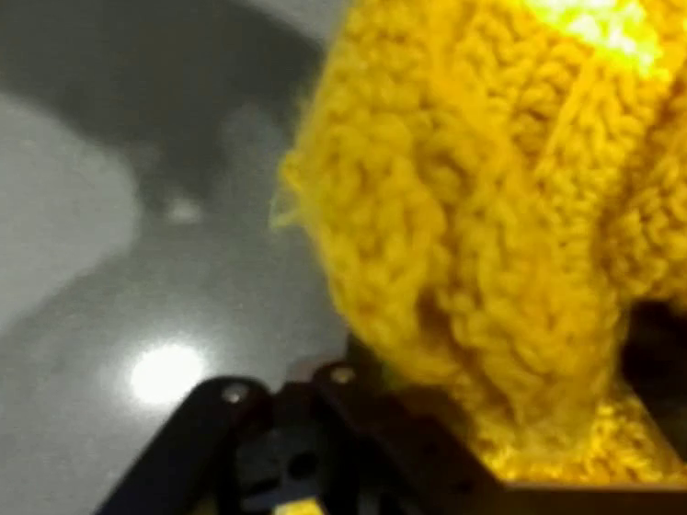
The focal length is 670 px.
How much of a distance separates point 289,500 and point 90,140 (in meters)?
0.183

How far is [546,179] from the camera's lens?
13.4 centimetres

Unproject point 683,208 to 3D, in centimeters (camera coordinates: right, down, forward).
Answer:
(6.7, -1.0, 12.8)

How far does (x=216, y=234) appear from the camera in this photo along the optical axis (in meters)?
0.241

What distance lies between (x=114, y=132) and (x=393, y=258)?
161 millimetres

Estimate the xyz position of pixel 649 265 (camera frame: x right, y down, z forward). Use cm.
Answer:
(6.2, 0.2, 13.2)

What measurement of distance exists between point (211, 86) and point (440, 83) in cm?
12.8

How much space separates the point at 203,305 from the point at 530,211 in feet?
0.476

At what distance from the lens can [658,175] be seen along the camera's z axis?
13.1 centimetres

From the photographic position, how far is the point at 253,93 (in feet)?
0.766

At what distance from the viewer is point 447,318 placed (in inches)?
5.10

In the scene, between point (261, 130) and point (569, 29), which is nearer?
point (569, 29)

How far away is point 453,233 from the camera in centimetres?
12.9

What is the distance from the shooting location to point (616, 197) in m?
0.136

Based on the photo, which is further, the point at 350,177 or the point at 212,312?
the point at 212,312

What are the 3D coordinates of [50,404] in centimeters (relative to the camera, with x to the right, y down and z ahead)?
(-11.2, 5.6, 26.7)

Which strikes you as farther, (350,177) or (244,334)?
(244,334)

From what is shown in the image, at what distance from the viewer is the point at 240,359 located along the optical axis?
0.787 feet

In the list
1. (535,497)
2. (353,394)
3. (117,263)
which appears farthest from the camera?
(117,263)

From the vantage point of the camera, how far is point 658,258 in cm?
13.1

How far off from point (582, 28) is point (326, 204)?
0.205 ft

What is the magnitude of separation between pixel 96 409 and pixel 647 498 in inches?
8.56

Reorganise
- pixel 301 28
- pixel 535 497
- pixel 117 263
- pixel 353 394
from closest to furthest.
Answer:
pixel 535 497 < pixel 353 394 < pixel 301 28 < pixel 117 263
